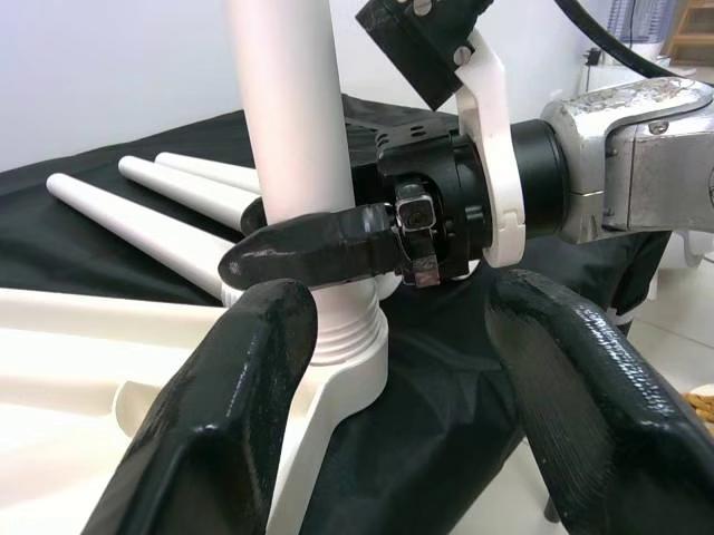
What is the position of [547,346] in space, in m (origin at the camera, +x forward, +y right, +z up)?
(0.074, 0.030, -0.014)

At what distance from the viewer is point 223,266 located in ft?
0.563

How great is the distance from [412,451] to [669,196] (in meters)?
0.147

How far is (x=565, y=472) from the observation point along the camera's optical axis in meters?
0.070

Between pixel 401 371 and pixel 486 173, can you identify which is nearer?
pixel 486 173

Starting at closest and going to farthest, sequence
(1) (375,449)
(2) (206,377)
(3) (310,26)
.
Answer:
1. (2) (206,377)
2. (3) (310,26)
3. (1) (375,449)

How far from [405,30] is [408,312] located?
0.572ft

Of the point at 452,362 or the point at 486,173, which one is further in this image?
the point at 452,362

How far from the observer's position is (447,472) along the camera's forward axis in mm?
207

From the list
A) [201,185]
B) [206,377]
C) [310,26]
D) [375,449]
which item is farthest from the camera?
[201,185]

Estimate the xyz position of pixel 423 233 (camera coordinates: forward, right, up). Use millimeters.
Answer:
(161, 21, 11)

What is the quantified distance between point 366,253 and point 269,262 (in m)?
0.035

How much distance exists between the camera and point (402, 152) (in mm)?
171

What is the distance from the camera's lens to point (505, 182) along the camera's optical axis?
0.519ft

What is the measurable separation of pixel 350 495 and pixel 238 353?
0.149 m

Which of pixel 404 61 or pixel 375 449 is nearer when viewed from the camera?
pixel 404 61

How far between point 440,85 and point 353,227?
0.057m

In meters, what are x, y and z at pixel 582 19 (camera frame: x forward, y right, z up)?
(0.171, 0.083, 0.092)

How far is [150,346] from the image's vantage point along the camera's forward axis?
244 millimetres

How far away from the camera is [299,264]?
15.8 cm

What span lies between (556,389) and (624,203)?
0.123m

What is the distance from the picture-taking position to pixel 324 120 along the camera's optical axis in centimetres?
16.3

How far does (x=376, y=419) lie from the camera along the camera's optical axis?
220mm
